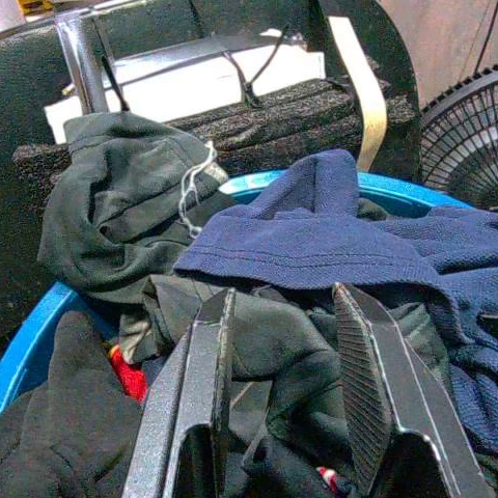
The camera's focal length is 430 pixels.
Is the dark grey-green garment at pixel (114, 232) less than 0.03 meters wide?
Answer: no
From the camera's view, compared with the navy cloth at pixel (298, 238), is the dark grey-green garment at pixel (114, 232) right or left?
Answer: left
